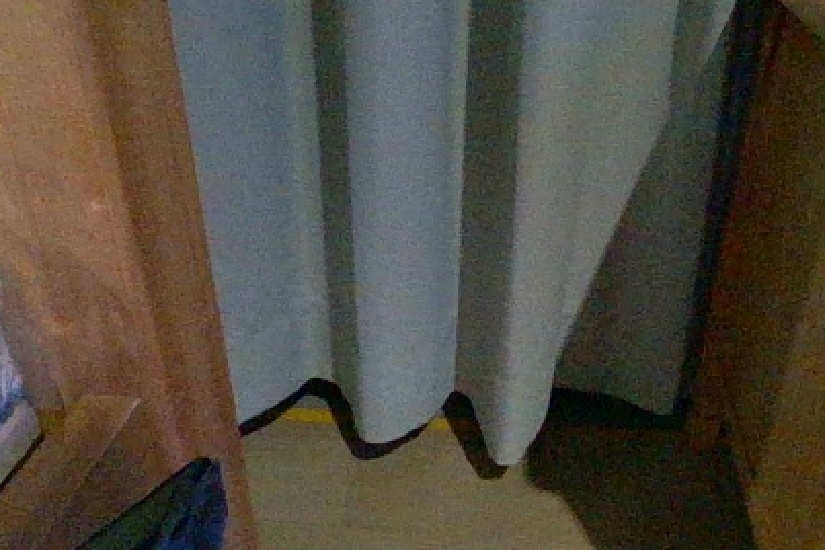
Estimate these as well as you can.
axial distance tip to the wooden shelf post at (66, 187) - 0.19m
left or right the wooden shelf post at (66, 187) - left
